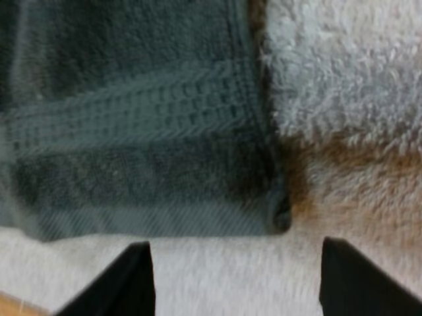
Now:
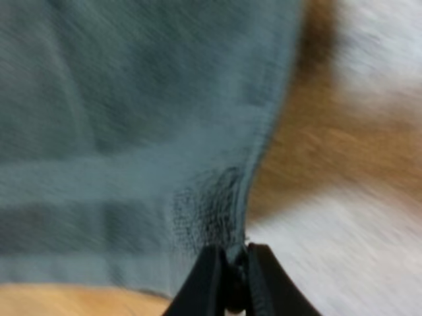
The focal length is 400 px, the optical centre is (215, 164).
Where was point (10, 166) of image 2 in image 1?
out of view
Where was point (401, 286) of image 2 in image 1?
out of view
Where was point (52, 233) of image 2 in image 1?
out of view
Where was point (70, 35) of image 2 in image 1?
out of view
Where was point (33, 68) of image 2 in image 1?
out of view
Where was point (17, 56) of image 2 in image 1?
out of view
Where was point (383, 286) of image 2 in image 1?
out of view
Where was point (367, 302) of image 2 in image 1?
out of view
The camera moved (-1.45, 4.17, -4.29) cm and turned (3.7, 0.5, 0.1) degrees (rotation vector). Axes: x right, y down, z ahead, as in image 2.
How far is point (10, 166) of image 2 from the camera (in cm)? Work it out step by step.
Match in image 1: out of view, so can't triangulate
Depth ≈ 21.1 cm
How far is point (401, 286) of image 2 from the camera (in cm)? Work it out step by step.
Match in image 1: out of view, so can't triangulate
Depth ≈ 19.6 cm
